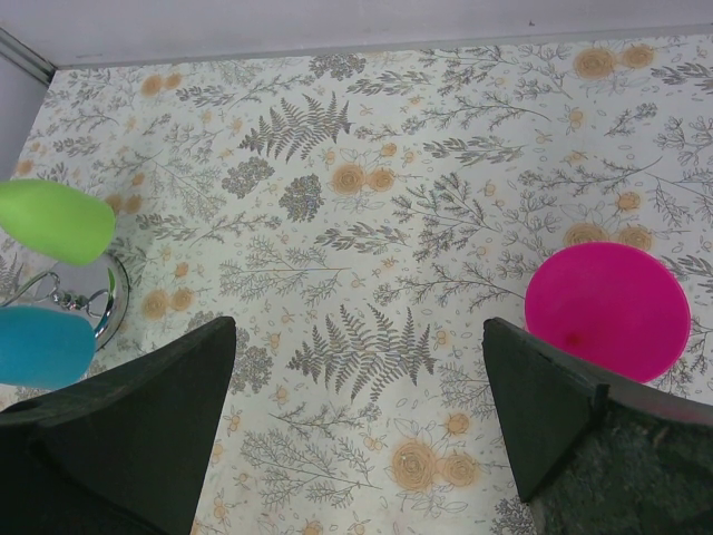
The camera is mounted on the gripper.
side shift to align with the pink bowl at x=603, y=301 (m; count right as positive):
0.14
